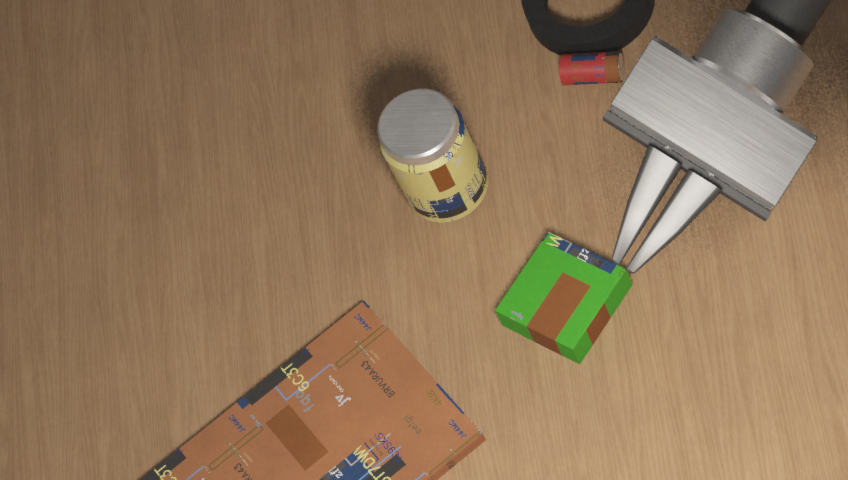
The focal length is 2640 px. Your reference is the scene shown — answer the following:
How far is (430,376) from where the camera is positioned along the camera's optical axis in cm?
209.6

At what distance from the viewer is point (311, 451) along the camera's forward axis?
2.091m

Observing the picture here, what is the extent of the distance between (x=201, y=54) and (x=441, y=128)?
0.321 m

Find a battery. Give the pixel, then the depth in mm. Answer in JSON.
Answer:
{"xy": [591, 68], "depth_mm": 2183}

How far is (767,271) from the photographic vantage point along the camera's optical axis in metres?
2.080

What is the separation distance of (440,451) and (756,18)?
481 mm

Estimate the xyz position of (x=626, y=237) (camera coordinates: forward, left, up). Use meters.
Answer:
(1.783, -0.137, 0.002)

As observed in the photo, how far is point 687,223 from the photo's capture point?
5.834ft

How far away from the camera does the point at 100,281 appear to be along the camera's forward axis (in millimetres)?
2234

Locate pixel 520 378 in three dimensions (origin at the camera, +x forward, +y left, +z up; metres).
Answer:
(2.090, -0.076, -0.110)

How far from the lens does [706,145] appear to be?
1.772 metres

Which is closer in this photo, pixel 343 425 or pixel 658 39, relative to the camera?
pixel 658 39

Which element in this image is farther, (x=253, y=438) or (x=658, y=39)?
(x=253, y=438)

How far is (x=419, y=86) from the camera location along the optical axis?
2247mm

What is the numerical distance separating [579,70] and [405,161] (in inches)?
7.41

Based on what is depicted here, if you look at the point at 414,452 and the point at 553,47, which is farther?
the point at 553,47

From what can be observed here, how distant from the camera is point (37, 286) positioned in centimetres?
224.8

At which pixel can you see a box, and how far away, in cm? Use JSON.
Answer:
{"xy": [564, 297], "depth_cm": 208.2}

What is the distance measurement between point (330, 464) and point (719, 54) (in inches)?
20.25
